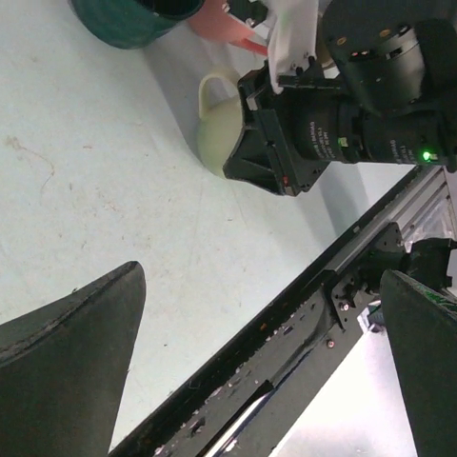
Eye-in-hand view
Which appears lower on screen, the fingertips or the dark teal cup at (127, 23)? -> the fingertips
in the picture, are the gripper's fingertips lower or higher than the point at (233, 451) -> higher
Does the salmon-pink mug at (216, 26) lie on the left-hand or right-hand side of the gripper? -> left
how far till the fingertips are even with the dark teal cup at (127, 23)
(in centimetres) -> 24.9 cm
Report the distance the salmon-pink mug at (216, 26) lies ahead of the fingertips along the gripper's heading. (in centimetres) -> 32.6 cm
